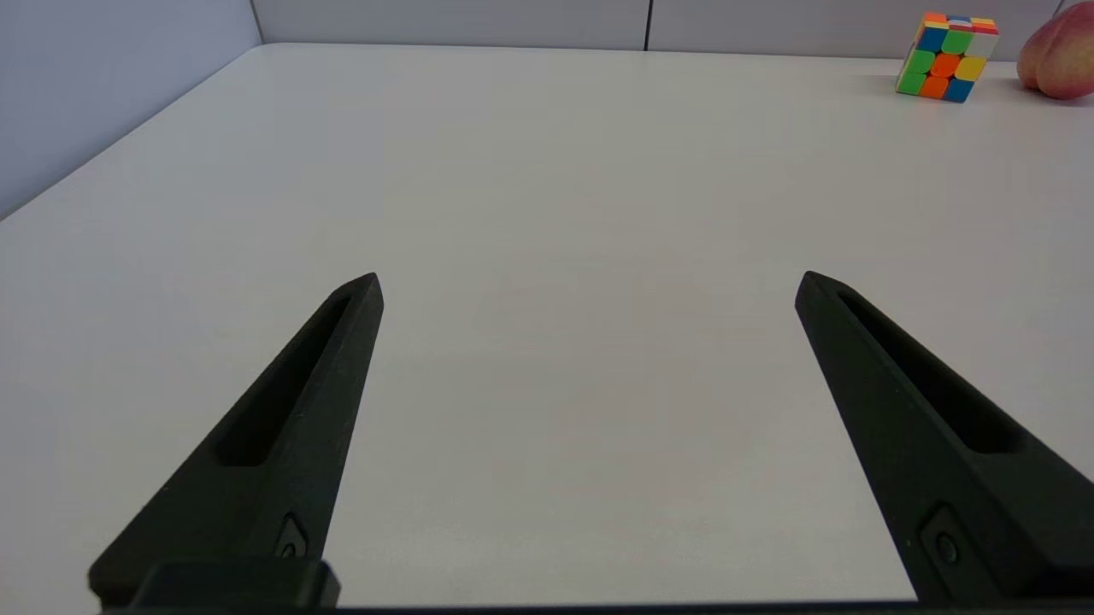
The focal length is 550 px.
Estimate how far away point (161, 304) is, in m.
0.26
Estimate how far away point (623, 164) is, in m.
0.38
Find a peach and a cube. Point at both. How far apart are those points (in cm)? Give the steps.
Peach: pixel (1057, 52), depth ≈ 46.7 cm
Cube: pixel (951, 49), depth ≈ 46.7 cm
Gap in the image plane ≈ 8.8 cm
Depth gap = 46.7 − 46.7 = 0.0 cm
Straight-line distance = √(gap in the image plane² + depth gap²) = √(8.8² + 0.0²) = 8.8 cm
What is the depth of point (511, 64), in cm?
53.8
